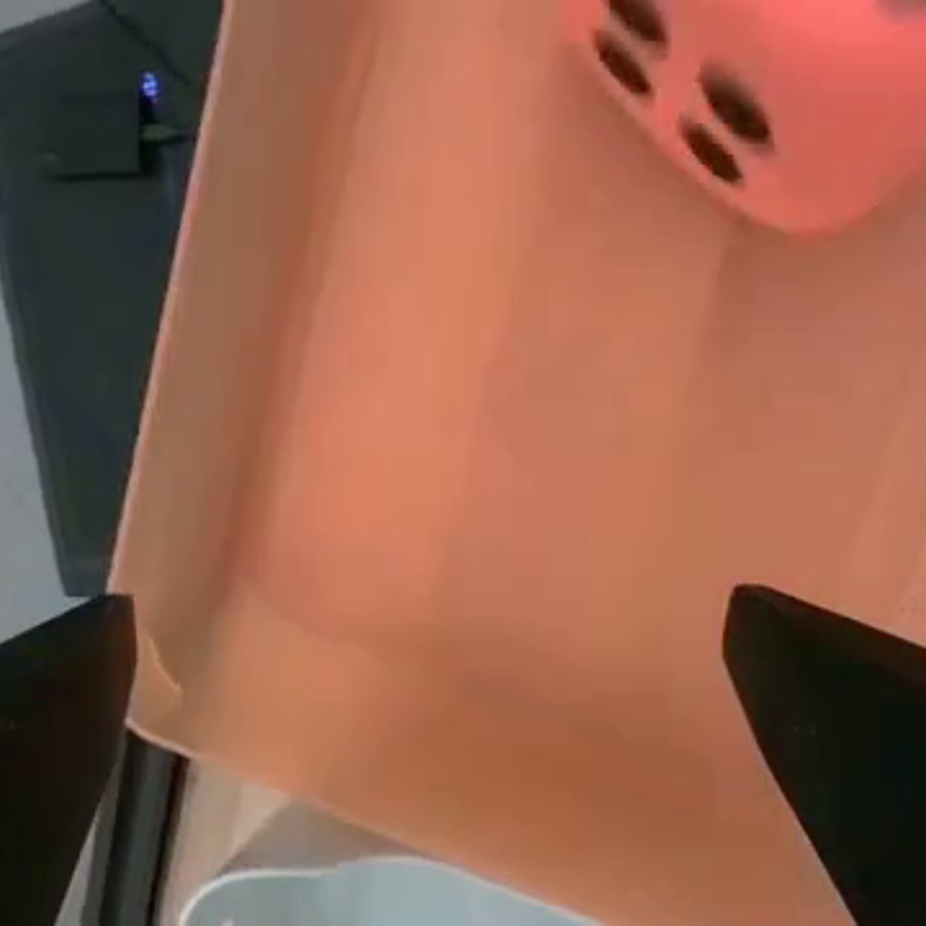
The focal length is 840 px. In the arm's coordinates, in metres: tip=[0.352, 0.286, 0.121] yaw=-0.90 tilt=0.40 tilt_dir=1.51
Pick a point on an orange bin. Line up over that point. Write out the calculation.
Orange bin: at (544, 402)
Spot straight below the gripper: (523, 504)
Error right in the image ≈ 0.005 m
Error up in the image ≈ 0.028 m
Image right, in the arm's axes = (cos(yaw), sin(yaw)) = (cos(-0.90), sin(-0.90)) = (0.622, -0.783)
Image up, in the arm's axes = (-sin(yaw), cos(yaw)) = (0.783, 0.622)
Move = error right × image right + error up × image up = 0.005 × (0.622, -0.783) + 0.028 × (0.783, 0.622) = (0.025, 0.014) m
Target = tip + move = (0.352, 0.286) + (0.025, 0.014) = (0.377, 0.300) m
Distance to move = √(0.025² + 0.014²) = 0.029 m
Lined up already (within 0.02 m)? 0.029 ≥ 0.02, so no
